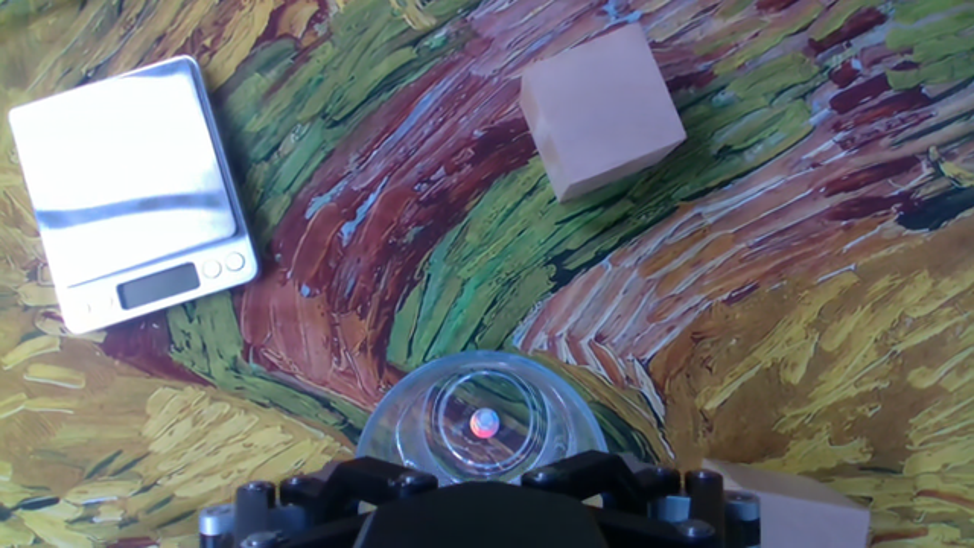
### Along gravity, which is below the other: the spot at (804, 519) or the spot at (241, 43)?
the spot at (241, 43)

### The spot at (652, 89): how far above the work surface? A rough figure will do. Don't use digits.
two inches

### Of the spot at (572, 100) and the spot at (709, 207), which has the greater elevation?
the spot at (572, 100)

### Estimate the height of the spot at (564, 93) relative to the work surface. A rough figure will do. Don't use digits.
two inches

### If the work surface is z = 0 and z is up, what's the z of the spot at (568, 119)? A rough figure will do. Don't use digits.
two inches

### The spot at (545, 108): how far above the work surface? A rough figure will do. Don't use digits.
two inches

